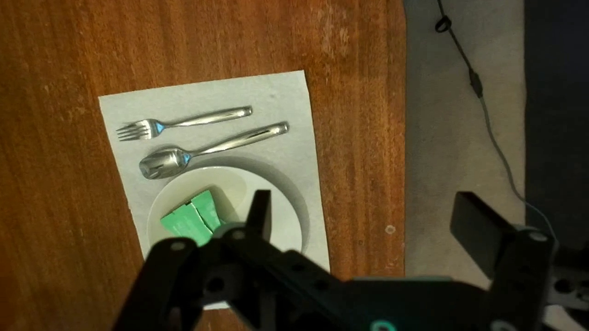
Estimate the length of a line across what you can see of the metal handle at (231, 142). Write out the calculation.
Physical size ≈ 14.2 cm
Endpoints: (190, 154), (288, 126)
Apparent size = √((288 - 190)² + (154 - 126)²) = 102 px
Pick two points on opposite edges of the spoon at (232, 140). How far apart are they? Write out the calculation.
Physical size ≈ 21.3 cm
Endpoints: (141, 171), (287, 122)
Apparent size = √((287 - 141)² + (171 - 122)²) = 154 px
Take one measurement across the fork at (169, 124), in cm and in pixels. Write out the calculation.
Physical size ≈ 18.9 cm
Endpoints: (117, 135), (251, 108)
Apparent size = √((251 - 117)² + (135 - 108)²) = 137 px
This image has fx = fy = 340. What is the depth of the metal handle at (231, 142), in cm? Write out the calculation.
Distance from the camera = focal length · physical size / apparent size = 340 · 14.2 / 102 = 47.3 cm
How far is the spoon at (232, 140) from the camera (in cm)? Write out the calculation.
Distance from the camera = focal length · physical size / apparent size = 340 · 21.3 / 154 = 47.0 cm
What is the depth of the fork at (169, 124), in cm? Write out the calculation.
Distance from the camera = focal length · physical size / apparent size = 340 · 18.9 / 137 = 46.9 cm
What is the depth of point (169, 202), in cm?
47.9
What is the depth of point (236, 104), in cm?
45.2
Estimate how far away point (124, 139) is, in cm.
46.5
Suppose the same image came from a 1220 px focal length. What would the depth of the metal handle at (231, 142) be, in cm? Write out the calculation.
Distance from the camera = focal length · physical size / apparent size = 1220 · 14.2 / 102 = 169.8 cm
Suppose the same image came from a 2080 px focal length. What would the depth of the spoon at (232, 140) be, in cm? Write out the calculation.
Distance from the camera = focal length · physical size / apparent size = 2080 · 21.3 / 154 = 287.7 cm
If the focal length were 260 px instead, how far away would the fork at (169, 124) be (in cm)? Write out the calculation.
Distance from the camera = focal length · physical size / apparent size = 260 · 18.9 / 137 = 35.9 cm
